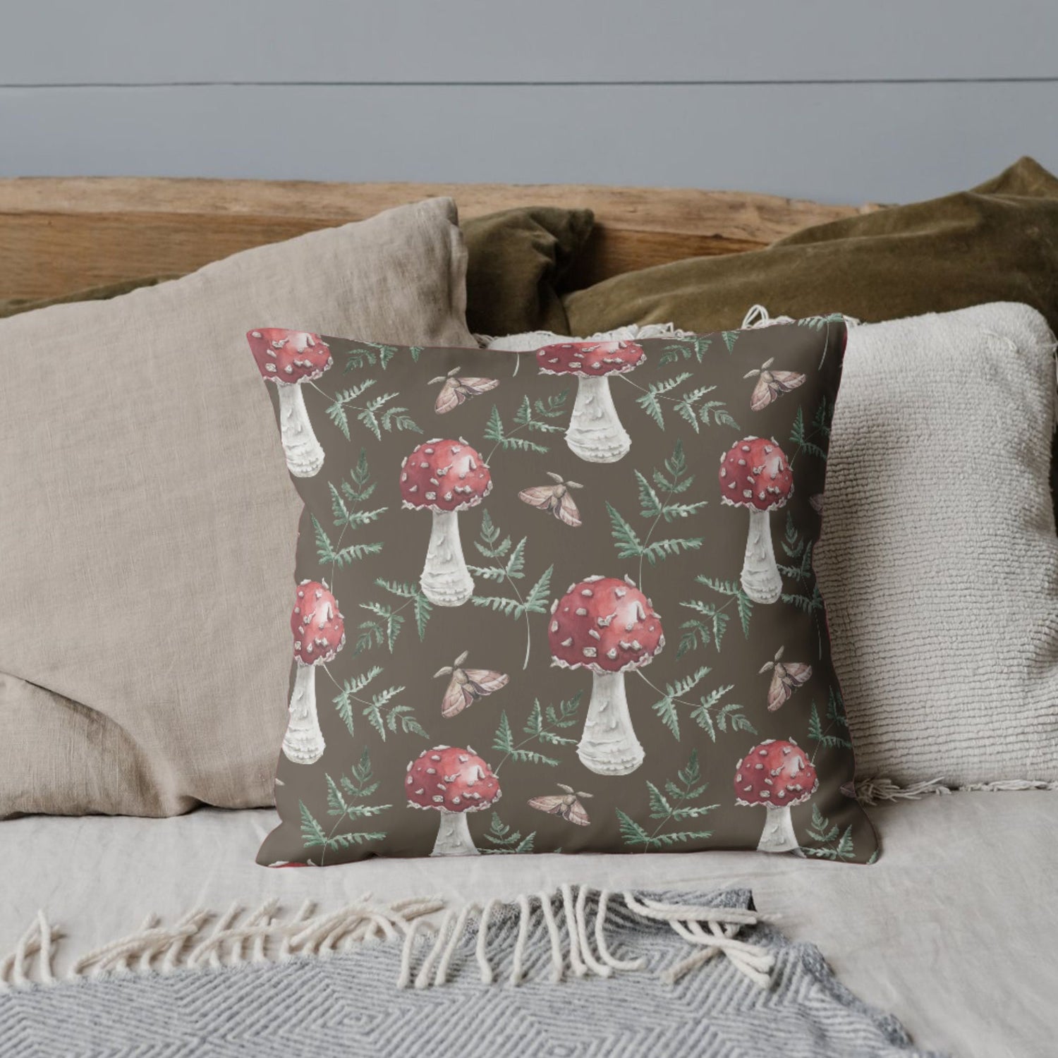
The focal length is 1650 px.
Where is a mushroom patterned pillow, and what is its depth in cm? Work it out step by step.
Pixel: (562, 597)
Opposite edges: (295, 580), (824, 618)
Span in pixels = sqrt((824 - 295)^2 + (618 - 580)^2) = 530 px
Actual span ≈ 40.0 cm
Depth = focal length * actual span / span in pixels = 1650 * 40.0 / 530 = 124.5 cm
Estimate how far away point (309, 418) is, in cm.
128.0
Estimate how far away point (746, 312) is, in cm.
154.7
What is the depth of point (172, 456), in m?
1.380
